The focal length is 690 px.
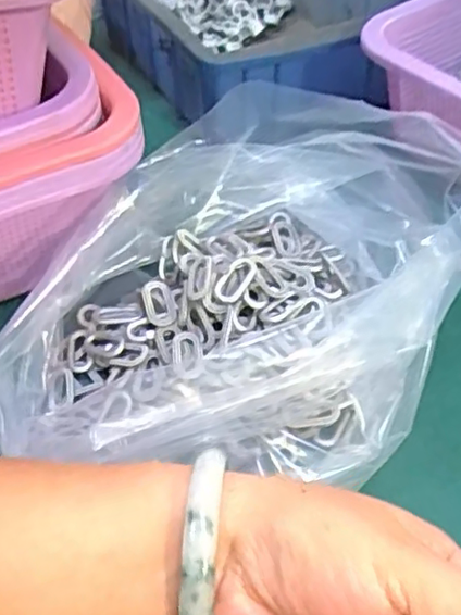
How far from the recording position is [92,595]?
0.695 ft

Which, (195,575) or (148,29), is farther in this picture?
(148,29)

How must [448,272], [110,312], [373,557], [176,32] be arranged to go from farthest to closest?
[176,32]
[110,312]
[448,272]
[373,557]

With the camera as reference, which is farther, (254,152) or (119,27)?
(119,27)

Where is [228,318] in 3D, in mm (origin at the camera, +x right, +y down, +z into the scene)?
(-1, 6, 326)

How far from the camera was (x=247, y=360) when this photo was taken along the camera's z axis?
1.045ft

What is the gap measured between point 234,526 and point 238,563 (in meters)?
0.011

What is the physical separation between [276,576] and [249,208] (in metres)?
0.228

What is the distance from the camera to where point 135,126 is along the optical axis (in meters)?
0.345

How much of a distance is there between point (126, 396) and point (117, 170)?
10.9 cm

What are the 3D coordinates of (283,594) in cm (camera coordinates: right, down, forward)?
(1.6, 8.5, 19.7)

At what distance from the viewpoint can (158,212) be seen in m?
0.366

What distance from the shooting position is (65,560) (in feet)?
0.699

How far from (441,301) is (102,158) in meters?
0.170

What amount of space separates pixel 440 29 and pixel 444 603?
398 mm

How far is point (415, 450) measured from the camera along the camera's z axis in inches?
12.26

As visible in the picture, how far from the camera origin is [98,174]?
335 millimetres

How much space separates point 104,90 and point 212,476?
0.224m

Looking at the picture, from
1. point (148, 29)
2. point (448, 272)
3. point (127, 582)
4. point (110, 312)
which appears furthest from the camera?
point (148, 29)

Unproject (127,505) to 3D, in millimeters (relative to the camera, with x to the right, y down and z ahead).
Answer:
(-34, 65, 220)

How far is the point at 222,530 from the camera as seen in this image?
21.0cm

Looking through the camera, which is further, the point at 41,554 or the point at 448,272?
the point at 448,272

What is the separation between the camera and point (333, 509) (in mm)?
204
